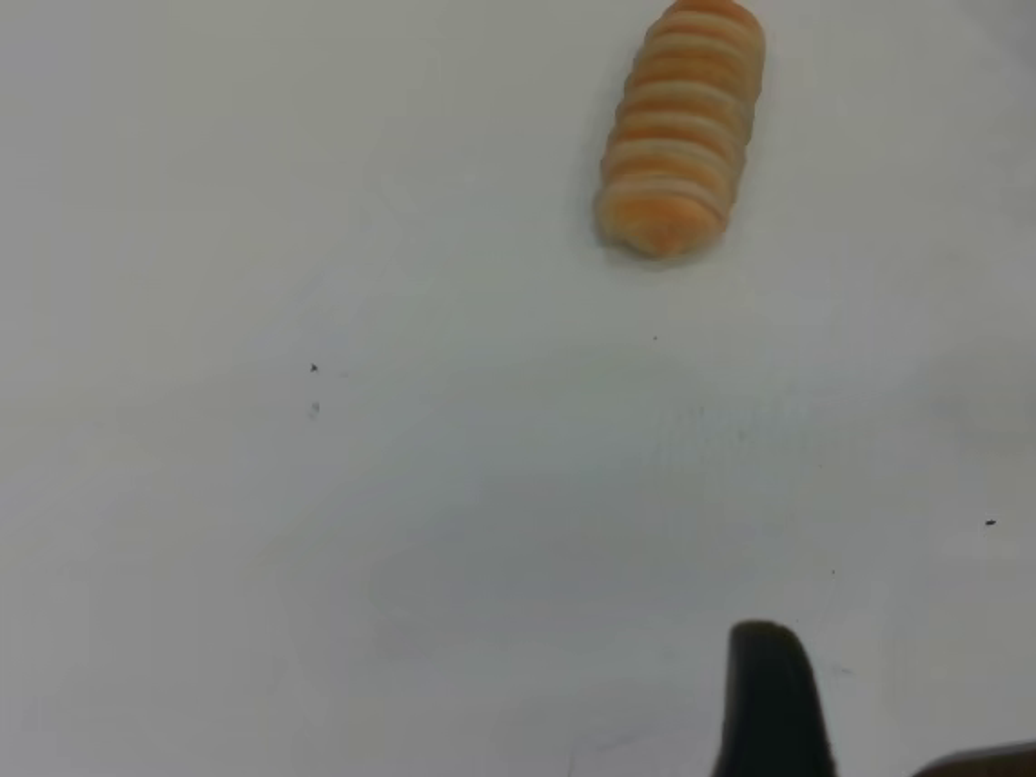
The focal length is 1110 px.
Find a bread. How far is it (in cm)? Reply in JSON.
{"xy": [675, 153], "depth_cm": 50.5}
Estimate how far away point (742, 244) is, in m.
0.53
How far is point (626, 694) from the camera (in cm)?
43.3
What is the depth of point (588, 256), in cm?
52.8
